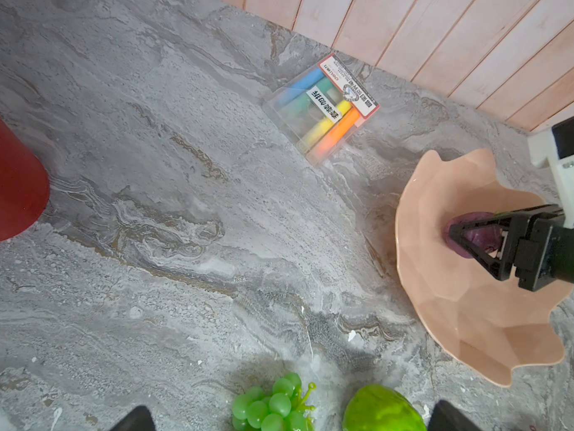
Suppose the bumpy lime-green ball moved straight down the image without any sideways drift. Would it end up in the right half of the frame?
yes

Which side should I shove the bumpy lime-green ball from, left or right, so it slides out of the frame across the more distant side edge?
right

